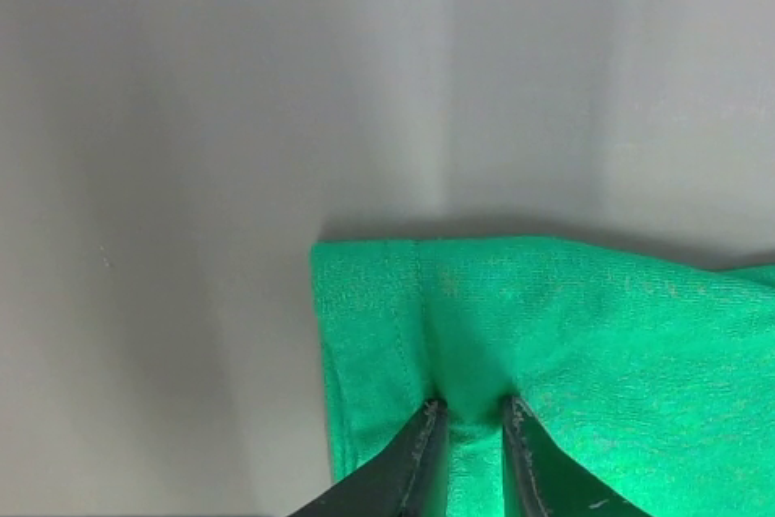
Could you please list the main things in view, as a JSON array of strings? ["folded green cloth", "dark gripper fingers", "grey surface"]
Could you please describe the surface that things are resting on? A plain, smooth grey surface
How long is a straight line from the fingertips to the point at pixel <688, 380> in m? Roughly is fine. approx. 0.05 m
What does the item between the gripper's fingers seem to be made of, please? Soft woven or knitted fabric
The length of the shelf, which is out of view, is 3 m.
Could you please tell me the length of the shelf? The shelf is 3 m long.
